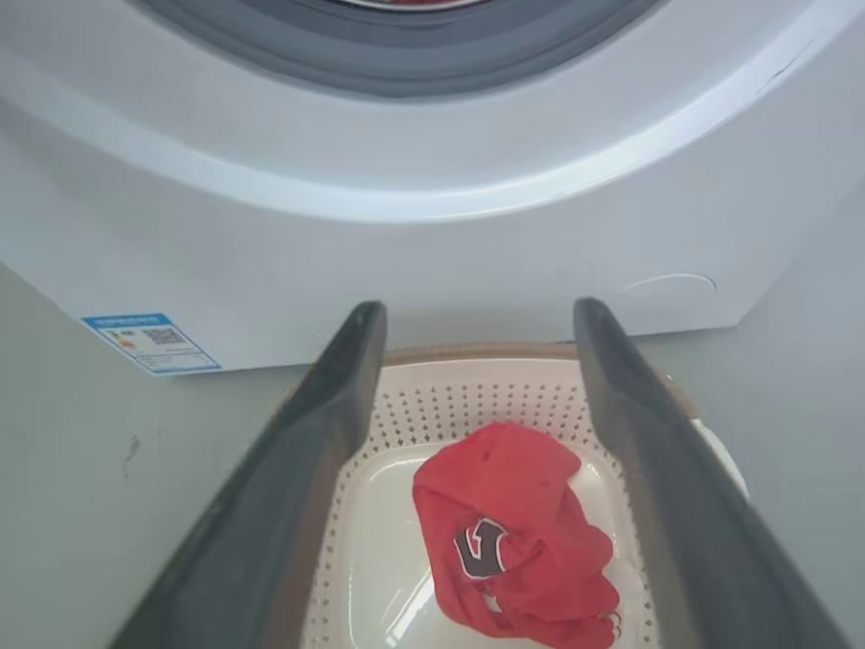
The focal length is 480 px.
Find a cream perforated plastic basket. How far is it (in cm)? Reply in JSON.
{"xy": [452, 389], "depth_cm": 38.7}
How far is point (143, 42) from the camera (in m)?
0.230
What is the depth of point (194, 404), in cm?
48.8
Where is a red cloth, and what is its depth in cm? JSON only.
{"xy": [518, 550], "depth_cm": 32.0}
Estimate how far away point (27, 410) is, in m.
0.482
